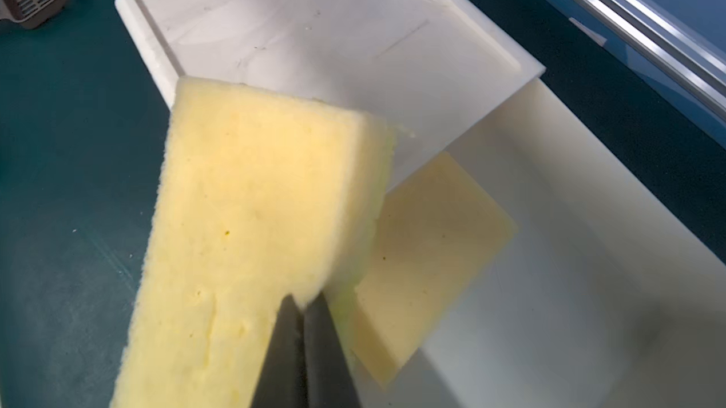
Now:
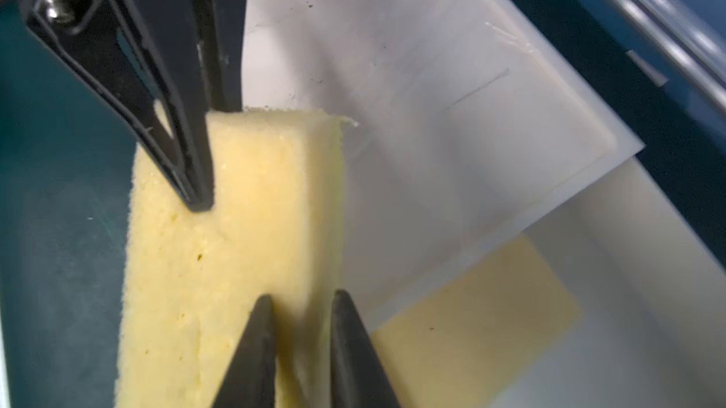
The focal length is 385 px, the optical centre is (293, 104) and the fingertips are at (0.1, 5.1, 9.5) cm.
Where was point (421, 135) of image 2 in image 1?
[355, 84]
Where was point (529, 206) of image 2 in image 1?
[448, 129]
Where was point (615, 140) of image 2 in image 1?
[520, 66]
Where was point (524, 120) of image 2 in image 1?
[443, 60]
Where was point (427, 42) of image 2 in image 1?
[355, 5]
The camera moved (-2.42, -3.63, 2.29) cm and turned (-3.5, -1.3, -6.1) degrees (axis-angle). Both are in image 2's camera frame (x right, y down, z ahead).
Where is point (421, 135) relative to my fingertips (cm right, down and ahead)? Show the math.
Same point in image 1: (355, 84)
Lens distortion: small
Corrected for the turn = (355, 84) rotated by (3.5, 1.3, 6.1) degrees = (367, 67)
Parallax in y = 67 - 135 = -68 px
Pixels from centre = 67 - 104 = -37 px
Depth = (focal length × move down - pixels from centre × move ahead) / parallax = (385 × (-3.63) - (-37) × 2.29) / (-68) = (-1397.55 - (-84.73)) / (-68) = -1312.82 / (-68) = 19.3 cm
Right of the camera = (x - centre x) × depth / focal length = (421 - 293) × 19.3 / 385 = 6.4 cm
Down from the camera = (y - centre y) × depth / focal length = (135 - 104) × 19.3 / 385 = 1.6 cm
From the fingertips = (right, down, depth) - fingertips = (6.4, 1.6, 19.3) - (0.1, 5.1, 9.5) = (6.3, -3.5, 9.8) cm
Between the fingers? no
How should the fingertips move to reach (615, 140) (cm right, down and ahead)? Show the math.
Same point in image 1: (520, 66)
Lens distortion: small
Corrected for the turn = (520, 66) rotated by (3.5, 1.3, 6.1) degrees = (537, 67)
Parallax in x = 537 - 615 = -78 px
Pixels from centre = 537 - 293 = 244 px
Depth = (focal length × move right - pixels from centre × move ahead) / parallax = (385 × (-2.42) - 244 × 2.29) / (-78) = (-931.7 - 558.76) / (-78) = -1490.46 / (-78) = 19.1 cm
Right of the camera = (x - centre x) × depth / focal length = (615 - 293) × 19.1 / 385 = 16.0 cm
Down from the camera = (y - centre y) × depth / focal length = (140 - 104) × 19.1 / 385 = 1.8 cm
From the fingertips = (right, down, depth) - fingertips = (16.0, 1.8, 19.1) - (0.1, 5.1, 9.5) = (15.9, -3.3, 9.6) cm
Between the fingers? no
